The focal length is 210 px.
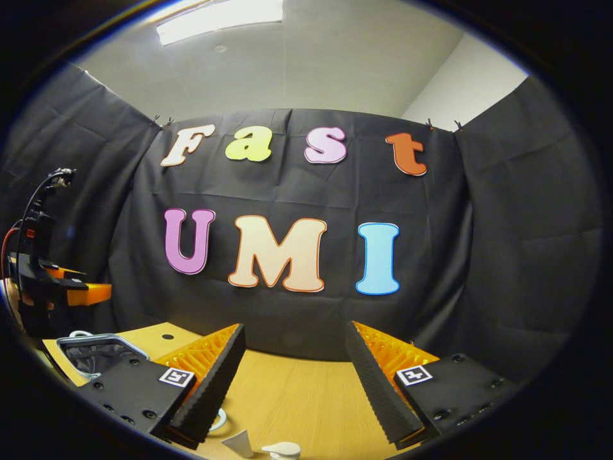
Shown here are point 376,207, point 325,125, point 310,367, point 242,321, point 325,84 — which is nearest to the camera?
point 310,367

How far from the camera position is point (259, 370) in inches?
20.92

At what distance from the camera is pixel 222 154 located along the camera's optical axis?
0.850 m

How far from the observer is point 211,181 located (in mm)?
803

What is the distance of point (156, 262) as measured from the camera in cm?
71.6

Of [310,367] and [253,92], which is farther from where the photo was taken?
[253,92]

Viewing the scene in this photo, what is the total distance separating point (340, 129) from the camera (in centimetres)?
87.2

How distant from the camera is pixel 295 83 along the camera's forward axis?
5.534ft

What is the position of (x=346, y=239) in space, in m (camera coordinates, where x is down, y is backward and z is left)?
(0.038, -0.741, -0.148)

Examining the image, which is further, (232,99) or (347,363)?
(232,99)

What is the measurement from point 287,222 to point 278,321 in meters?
0.425

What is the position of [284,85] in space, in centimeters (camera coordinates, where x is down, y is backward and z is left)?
(-185.1, -173.1, 22.2)

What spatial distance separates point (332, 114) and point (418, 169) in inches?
21.29

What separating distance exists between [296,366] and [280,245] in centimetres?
53.1

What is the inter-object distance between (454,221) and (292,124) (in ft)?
3.035

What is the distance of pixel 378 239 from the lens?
2.404 feet

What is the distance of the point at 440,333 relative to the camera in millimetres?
628
